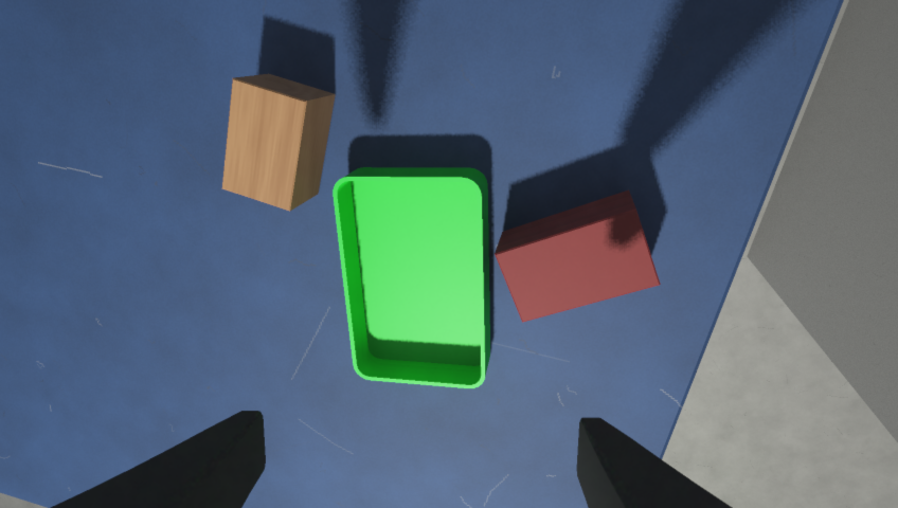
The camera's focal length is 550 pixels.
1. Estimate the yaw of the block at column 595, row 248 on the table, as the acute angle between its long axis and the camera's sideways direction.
23 deg
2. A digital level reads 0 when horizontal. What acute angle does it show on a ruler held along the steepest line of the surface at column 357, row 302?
90 deg
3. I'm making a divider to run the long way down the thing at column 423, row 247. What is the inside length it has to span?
8.5 cm
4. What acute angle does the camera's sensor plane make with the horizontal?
24 deg
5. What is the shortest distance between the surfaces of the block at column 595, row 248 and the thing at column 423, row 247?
0.5 cm
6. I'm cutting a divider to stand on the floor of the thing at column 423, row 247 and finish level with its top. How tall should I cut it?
1.5 cm
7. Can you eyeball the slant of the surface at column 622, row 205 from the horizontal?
90 deg
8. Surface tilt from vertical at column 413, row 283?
90 deg
